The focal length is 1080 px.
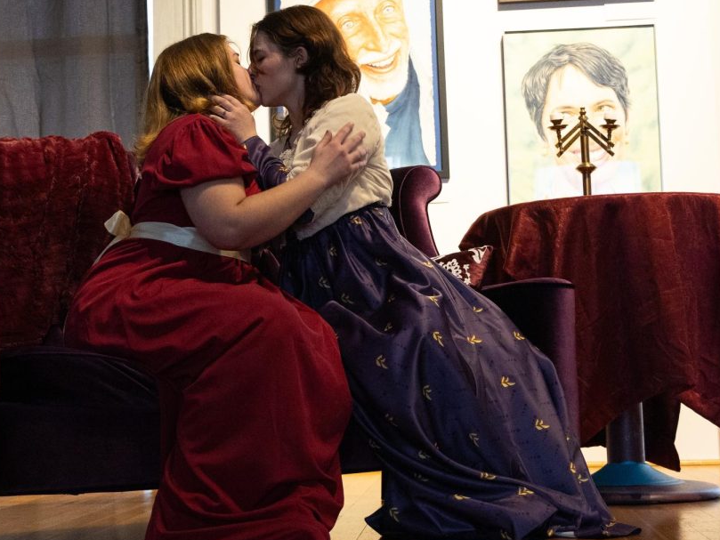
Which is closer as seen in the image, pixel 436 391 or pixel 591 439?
pixel 436 391

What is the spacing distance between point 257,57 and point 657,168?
81.2 inches

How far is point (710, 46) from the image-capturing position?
3942 millimetres

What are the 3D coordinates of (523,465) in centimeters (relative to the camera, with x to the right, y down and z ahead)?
(30, 36, 199)

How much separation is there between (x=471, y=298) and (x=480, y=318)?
7cm

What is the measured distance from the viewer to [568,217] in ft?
9.00

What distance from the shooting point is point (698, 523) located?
2.25 metres

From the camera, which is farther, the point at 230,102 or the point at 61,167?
the point at 61,167

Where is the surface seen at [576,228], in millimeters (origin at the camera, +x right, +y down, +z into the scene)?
(546, -106, 2741)

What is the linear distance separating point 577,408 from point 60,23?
2832 millimetres

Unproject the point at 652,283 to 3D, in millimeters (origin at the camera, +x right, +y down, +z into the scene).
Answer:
(720, 33, 2672)

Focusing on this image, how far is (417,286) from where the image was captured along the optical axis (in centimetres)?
213

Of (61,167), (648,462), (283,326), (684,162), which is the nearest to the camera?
(283,326)

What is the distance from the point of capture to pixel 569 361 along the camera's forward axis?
86.3 inches

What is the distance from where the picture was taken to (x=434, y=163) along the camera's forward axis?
3954 millimetres

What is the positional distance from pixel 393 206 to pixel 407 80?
1459mm

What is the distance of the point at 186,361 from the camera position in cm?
186

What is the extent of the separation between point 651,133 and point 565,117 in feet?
1.03

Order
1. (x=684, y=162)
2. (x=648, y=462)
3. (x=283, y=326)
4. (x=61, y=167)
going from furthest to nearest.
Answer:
(x=684, y=162) > (x=648, y=462) > (x=61, y=167) > (x=283, y=326)

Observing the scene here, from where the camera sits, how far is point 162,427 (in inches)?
76.0

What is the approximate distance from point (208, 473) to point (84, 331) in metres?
0.38

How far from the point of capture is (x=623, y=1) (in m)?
3.98
